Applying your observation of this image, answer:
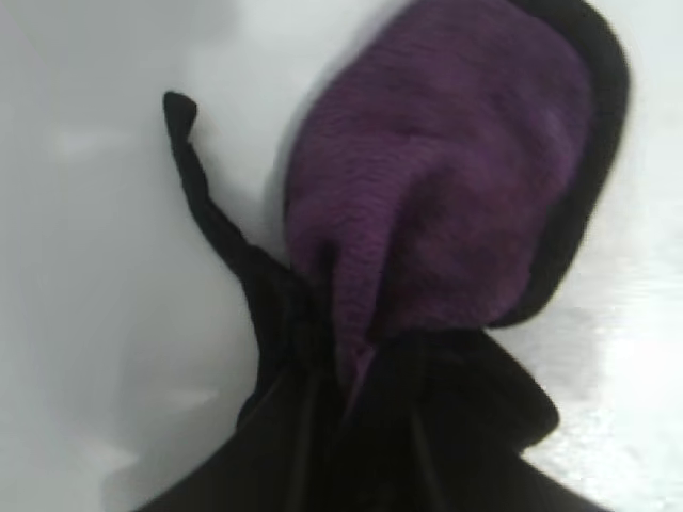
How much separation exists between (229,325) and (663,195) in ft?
0.355

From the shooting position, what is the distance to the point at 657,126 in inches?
5.10

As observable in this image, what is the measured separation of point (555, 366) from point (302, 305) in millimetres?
62

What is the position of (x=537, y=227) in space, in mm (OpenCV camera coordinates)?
(44, -4, 125)

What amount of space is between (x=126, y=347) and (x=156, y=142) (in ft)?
0.169

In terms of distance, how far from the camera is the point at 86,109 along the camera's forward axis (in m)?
0.134

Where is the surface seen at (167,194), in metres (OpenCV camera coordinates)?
(-0.044, -0.012, 0.135)

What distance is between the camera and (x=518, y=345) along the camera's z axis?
13.0 centimetres

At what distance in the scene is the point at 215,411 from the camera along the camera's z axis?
0.138m

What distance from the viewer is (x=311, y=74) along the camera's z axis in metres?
0.132

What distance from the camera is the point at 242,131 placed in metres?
0.134

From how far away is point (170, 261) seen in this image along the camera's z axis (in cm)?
13.6

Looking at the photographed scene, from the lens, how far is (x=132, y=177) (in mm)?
135

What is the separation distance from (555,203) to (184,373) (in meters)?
0.098

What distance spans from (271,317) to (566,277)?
7.0cm

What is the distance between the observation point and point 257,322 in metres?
0.131

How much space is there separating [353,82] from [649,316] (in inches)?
3.51

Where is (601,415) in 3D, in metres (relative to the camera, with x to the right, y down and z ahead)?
(0.062, 0.041, 0.133)
